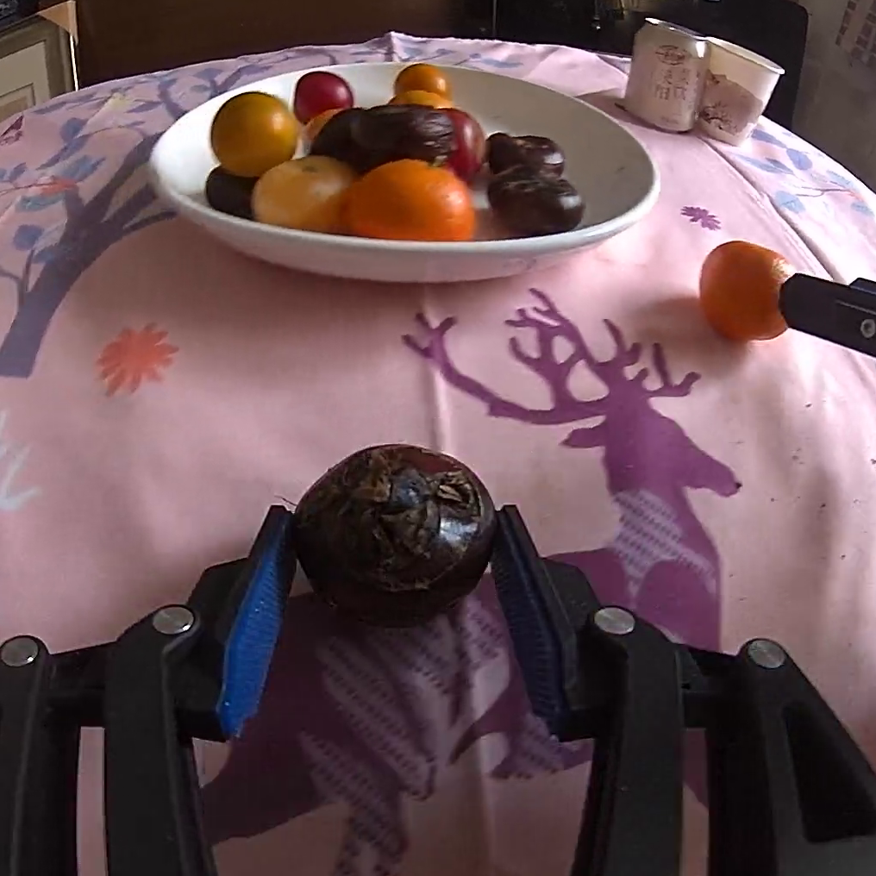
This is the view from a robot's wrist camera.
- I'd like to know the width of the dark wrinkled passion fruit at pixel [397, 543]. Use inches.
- 1.6 inches
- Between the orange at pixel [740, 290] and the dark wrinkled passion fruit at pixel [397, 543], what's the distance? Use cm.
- 16.9 centimeters
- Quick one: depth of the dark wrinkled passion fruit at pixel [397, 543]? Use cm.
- 9.9 centimeters
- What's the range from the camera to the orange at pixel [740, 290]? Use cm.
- 17.3 centimeters
